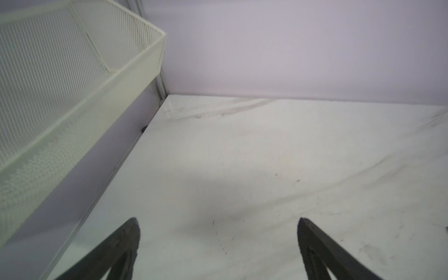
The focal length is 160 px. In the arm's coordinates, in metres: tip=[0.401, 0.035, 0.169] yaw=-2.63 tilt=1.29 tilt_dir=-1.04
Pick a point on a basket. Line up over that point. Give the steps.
Basket: pixel (81, 51)
Where the gripper would land: (226, 274)
Gap right in the image: about -0.188 m
Gap up in the image: about 0.204 m
Image right, in the arm's axes = (cos(yaw), sin(yaw)) = (cos(-2.63), sin(-2.63)) = (-0.872, -0.490)
Image up, in the arm's axes = (-sin(yaw), cos(yaw)) = (0.490, -0.872)
Move = gap right * image right + gap up * image up = -0.188 * (-0.872, -0.490) + 0.204 * (0.490, -0.872) = (0.264, -0.086) m
New position = tip + move = (0.401, 0.035) + (0.264, -0.086) = (0.665, -0.051) m
Length of the move = sqrt(0.264^2 + (-0.086)^2) = 0.278 m
Lined up to begin with (within 0.02 m)? 0.278 >= 0.02, so no
